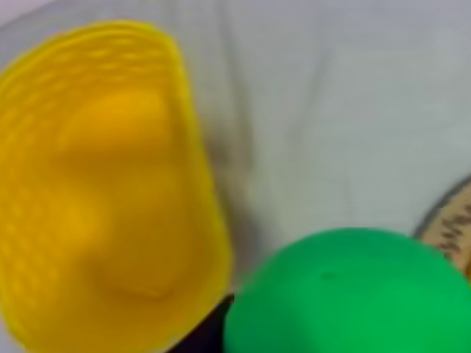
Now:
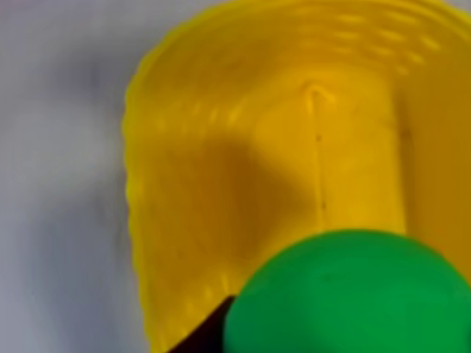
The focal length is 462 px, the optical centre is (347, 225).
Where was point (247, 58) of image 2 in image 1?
[52, 99]
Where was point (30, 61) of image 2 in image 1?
out of view
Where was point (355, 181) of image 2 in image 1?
[144, 174]
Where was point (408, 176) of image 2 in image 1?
[181, 161]
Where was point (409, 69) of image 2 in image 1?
[165, 79]
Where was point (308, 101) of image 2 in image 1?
[106, 122]
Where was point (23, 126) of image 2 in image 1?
out of view
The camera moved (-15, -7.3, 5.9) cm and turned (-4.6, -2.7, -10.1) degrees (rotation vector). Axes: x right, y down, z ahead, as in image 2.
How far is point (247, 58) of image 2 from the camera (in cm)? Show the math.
Match in image 1: (52, 99)
Lens distortion: too large to triangulate
Depth by eye ≈ 25.9 cm
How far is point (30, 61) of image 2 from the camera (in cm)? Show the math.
Match in image 1: out of view, so can't triangulate
Depth by eye ≈ 29.8 cm
